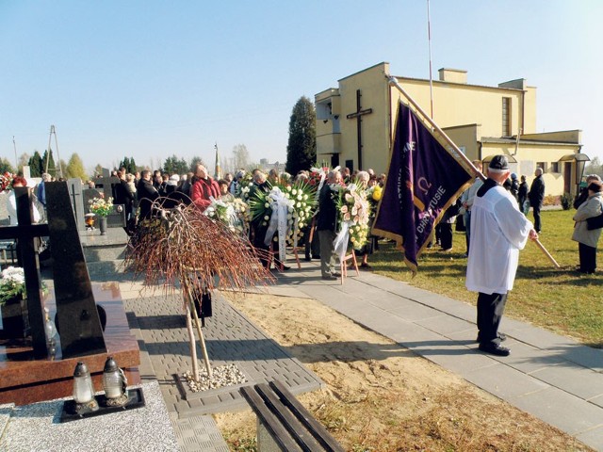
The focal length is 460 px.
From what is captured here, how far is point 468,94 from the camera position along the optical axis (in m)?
33.1

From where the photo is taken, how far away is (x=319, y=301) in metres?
7.58

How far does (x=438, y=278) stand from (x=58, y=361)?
7028 millimetres

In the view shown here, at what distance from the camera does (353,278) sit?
9.16m

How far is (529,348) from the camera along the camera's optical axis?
5.28 metres

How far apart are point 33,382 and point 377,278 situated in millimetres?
6578

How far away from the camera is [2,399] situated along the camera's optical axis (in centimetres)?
347

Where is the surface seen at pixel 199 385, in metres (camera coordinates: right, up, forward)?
(-0.95, -1.49, 4.28)

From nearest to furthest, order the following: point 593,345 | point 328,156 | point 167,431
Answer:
point 167,431
point 593,345
point 328,156

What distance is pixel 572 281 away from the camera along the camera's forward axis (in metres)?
8.52

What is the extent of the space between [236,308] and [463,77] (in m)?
33.4

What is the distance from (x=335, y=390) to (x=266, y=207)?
565 cm

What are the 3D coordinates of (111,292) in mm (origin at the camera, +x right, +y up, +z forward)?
(-2520, -882, 6109)

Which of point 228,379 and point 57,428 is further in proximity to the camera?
point 228,379

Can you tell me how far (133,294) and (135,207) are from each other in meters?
8.20

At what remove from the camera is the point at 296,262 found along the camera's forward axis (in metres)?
11.1

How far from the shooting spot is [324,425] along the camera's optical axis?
149 inches

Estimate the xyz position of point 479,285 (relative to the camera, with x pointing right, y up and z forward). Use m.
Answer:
(2.01, -0.68, 5.22)

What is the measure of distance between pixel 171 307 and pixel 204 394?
3332 mm

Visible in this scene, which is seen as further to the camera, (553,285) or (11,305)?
(553,285)

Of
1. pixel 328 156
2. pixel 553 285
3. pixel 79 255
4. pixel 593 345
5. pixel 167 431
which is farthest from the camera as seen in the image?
pixel 328 156

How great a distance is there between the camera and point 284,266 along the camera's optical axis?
33.5 ft

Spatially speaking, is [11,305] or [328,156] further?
[328,156]
